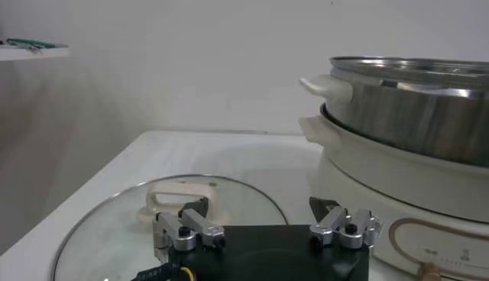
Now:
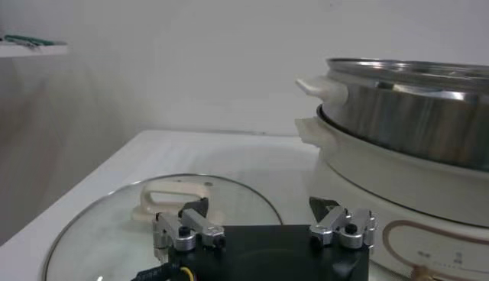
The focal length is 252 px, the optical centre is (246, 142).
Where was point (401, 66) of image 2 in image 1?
[404, 64]
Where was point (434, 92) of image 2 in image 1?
[438, 90]
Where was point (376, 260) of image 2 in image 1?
[382, 258]
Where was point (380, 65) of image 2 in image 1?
[383, 63]
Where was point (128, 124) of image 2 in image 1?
[130, 125]
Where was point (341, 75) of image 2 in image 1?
[346, 73]
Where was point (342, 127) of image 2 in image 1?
[347, 125]
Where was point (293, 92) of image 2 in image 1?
[295, 91]
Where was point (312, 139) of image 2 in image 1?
[316, 137]
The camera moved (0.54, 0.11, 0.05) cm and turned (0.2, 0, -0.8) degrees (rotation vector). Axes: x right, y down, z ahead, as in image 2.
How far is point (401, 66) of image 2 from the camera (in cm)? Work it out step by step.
Match in image 1: (404, 64)
Lens distortion: small
Without the rotation = (404, 64) rotated by (-0.2, 0, 0.8) degrees = (405, 67)
Parallax in x = 405 - 401 = 4 px, too small to triangulate
Estimated depth ~ 41.5 cm
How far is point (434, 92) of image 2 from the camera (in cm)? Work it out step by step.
Match in image 1: (438, 90)
Lens distortion: small
Without the rotation = (438, 90) rotated by (-0.2, 0, 0.8) degrees = (439, 94)
Parallax in x = 439 - 434 = 5 px, too small to triangulate
Estimated depth ~ 20.4 cm
